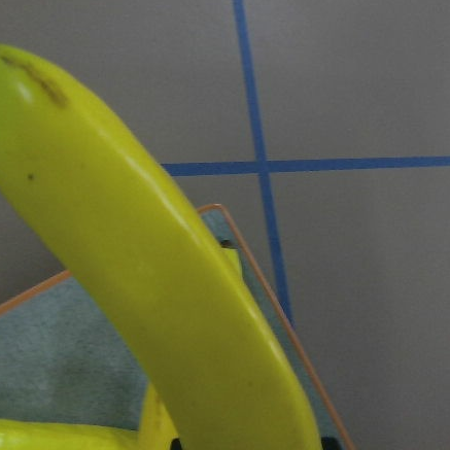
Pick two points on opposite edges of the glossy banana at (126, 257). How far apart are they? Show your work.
True span: about 3.3 cm
Edge pixels: (85, 287), (194, 210)
Span in the image = sqrt((194 - 85)^2 + (287 - 210)^2) = 133 px
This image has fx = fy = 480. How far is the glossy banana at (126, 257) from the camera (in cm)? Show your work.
Distance from the camera = focal length * true span / span in the image = 480 * 3.3 / 133 = 11.9 cm
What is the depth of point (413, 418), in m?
0.444
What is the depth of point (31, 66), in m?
0.114
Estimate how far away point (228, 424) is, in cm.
11.8
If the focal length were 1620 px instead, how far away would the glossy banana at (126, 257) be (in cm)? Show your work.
Distance from the camera = focal length * true span / span in the image = 1620 * 3.3 / 133 = 40.2 cm
